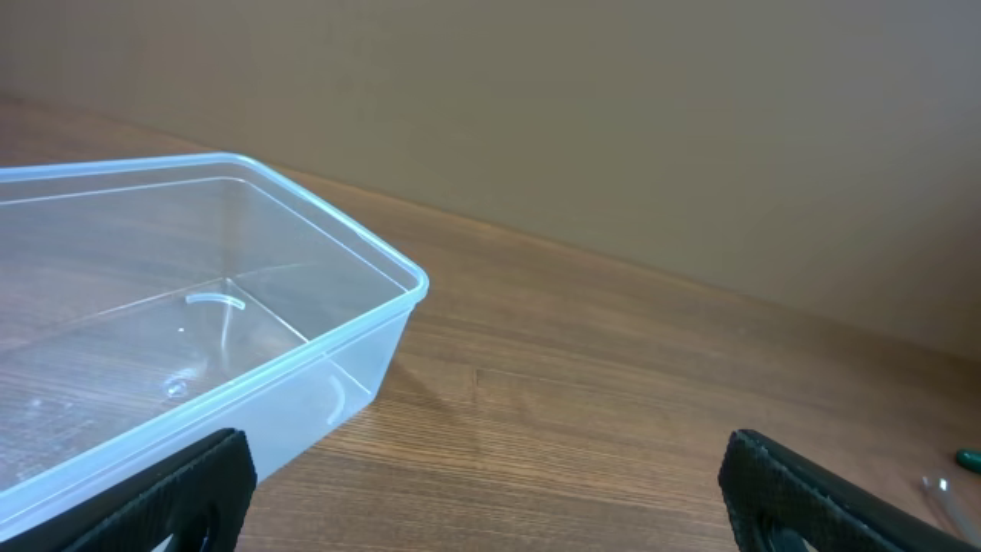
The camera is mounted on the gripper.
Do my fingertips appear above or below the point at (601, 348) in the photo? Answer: Below.
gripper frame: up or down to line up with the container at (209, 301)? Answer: Down.
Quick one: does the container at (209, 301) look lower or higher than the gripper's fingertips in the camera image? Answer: Higher.
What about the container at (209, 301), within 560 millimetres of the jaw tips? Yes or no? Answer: Yes.
